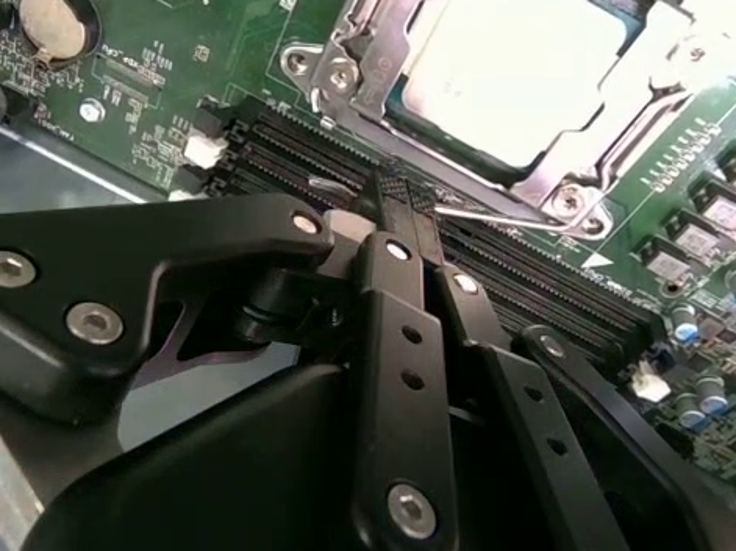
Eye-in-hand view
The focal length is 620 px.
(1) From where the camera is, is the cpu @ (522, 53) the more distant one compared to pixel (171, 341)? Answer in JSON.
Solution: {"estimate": true}
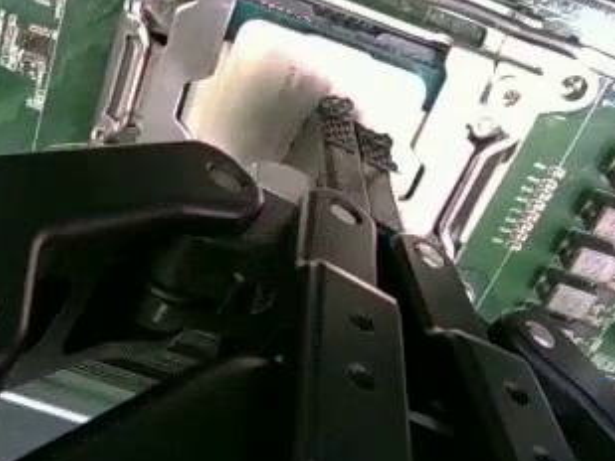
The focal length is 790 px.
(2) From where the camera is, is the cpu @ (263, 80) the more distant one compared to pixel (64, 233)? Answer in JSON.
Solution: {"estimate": true}
